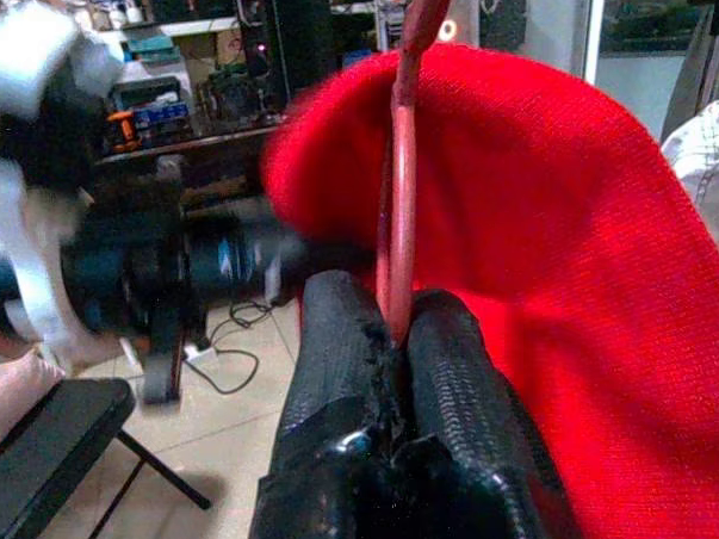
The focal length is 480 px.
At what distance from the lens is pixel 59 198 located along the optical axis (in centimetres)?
15.2

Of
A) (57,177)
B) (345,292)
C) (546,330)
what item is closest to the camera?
(345,292)

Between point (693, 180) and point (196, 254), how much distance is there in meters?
0.478

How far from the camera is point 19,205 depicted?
0.453 feet

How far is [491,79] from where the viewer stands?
0.090 metres

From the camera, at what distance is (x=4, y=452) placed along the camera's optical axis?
799 millimetres

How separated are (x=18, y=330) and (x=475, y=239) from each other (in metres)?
0.157

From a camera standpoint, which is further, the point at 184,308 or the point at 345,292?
the point at 184,308

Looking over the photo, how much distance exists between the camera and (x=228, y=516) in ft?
3.013

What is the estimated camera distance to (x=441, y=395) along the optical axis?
6.2cm

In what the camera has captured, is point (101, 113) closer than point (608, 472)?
No

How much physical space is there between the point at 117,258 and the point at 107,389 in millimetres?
834

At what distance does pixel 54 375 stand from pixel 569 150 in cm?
102.4

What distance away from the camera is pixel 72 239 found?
158 millimetres

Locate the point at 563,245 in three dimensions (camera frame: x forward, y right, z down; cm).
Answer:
(9.7, 4.1, -0.5)

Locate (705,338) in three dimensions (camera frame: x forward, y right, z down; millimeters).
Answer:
(80, 57, 11)

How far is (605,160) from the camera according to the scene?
8.6 centimetres

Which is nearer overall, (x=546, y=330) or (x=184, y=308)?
(x=546, y=330)

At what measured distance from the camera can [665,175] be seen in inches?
3.21

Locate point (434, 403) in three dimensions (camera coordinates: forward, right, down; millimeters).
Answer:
(62, 10, 17)

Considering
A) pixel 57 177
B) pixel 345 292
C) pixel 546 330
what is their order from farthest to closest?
pixel 57 177 → pixel 546 330 → pixel 345 292

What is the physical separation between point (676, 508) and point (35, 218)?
6.90 inches

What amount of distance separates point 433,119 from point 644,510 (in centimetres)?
8.4
